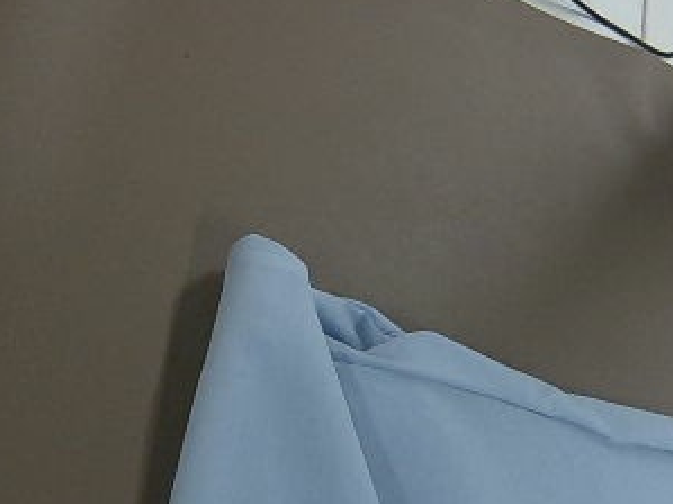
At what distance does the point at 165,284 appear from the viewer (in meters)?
0.361

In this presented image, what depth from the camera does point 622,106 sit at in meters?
0.502

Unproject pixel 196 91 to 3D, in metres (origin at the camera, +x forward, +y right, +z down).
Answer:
(0.404, -0.054, -0.062)

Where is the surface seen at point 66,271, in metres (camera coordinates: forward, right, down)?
(0.348, -0.090, 0.006)

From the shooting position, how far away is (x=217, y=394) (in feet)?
1.143

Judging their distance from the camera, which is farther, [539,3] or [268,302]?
[539,3]

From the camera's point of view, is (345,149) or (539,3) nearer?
(345,149)

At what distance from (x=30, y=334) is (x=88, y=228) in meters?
0.045

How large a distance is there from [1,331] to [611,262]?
0.258 meters

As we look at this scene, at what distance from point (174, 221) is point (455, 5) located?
0.190 meters

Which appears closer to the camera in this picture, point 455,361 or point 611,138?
point 455,361

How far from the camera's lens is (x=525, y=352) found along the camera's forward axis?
413 mm

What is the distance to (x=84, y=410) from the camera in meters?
0.329

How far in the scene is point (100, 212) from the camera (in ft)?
1.191

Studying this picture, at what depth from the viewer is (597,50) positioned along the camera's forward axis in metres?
0.513

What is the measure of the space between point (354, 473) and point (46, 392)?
10.7 centimetres

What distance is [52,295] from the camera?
0.342 metres

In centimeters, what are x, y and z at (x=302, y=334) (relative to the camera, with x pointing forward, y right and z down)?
(37.3, -1.2, 2.9)

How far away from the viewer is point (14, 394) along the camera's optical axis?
0.322 metres

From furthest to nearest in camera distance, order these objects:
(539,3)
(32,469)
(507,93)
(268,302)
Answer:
(539,3), (507,93), (268,302), (32,469)

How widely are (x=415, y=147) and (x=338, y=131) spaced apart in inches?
1.37

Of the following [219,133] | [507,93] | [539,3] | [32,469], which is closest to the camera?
[32,469]

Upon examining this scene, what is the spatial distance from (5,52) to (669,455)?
0.298 metres
